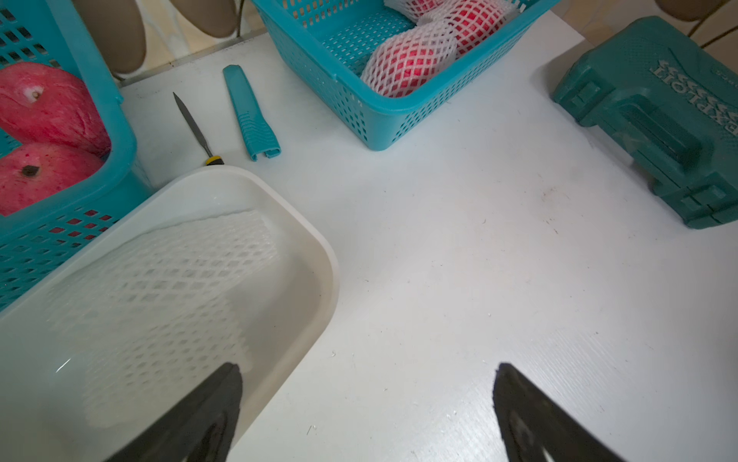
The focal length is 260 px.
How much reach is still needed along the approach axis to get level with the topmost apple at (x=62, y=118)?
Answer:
About 0.173 m
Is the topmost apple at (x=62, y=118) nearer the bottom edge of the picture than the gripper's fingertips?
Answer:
No
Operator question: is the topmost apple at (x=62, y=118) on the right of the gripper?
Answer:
No
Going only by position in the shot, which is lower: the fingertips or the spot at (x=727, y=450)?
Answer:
The spot at (x=727, y=450)
